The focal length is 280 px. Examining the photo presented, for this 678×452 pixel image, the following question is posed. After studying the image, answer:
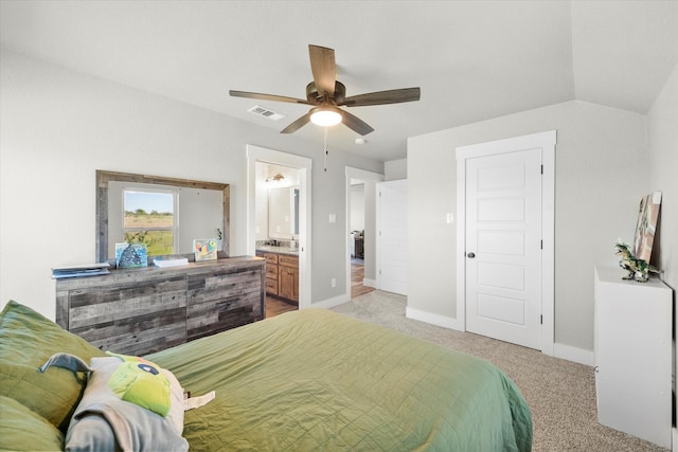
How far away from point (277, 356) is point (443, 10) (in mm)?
2159

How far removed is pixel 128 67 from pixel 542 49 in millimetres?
3118

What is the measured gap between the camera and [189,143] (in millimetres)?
2947

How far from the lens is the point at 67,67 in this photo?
89.4 inches

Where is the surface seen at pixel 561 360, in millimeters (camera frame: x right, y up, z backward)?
(2231, -1346, -2822)

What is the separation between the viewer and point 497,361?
110 inches

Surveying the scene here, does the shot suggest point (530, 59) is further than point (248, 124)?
No

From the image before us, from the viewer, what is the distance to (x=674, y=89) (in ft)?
5.69

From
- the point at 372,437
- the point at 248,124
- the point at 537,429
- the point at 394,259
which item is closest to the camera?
the point at 372,437

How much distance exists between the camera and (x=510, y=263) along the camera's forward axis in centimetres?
322

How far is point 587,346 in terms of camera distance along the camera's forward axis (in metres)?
2.75

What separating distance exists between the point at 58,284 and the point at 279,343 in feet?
5.44

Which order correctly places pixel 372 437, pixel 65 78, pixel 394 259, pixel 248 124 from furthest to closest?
pixel 394 259 > pixel 248 124 > pixel 65 78 > pixel 372 437

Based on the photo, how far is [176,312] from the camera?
2457 millimetres

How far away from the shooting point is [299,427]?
97cm

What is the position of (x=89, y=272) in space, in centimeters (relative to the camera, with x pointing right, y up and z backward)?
(-188, -35, -212)

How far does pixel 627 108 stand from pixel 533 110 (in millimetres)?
733

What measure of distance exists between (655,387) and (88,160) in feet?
14.7

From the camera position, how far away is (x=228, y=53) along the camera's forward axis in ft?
6.88

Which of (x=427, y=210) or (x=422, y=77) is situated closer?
(x=422, y=77)

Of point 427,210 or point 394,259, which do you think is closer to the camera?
point 427,210

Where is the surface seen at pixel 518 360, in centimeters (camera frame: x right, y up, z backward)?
(179, -134, -282)

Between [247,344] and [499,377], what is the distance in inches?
52.8
